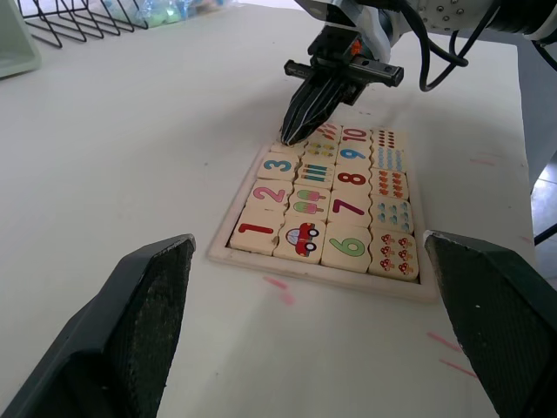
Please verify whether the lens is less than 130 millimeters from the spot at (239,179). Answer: No.
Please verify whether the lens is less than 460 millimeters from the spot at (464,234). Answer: Yes.
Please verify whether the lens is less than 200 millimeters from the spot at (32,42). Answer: No.
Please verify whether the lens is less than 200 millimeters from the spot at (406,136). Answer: No.
